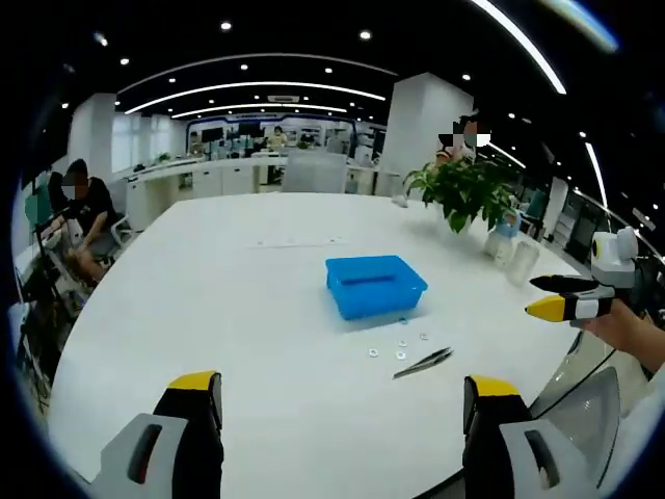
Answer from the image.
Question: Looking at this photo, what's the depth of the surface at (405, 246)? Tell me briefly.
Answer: 2.1 feet.

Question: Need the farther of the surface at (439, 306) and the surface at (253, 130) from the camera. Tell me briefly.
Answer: Farther: the surface at (253, 130)

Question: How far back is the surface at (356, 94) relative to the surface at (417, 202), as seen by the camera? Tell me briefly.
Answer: Just about 9.0 feet.

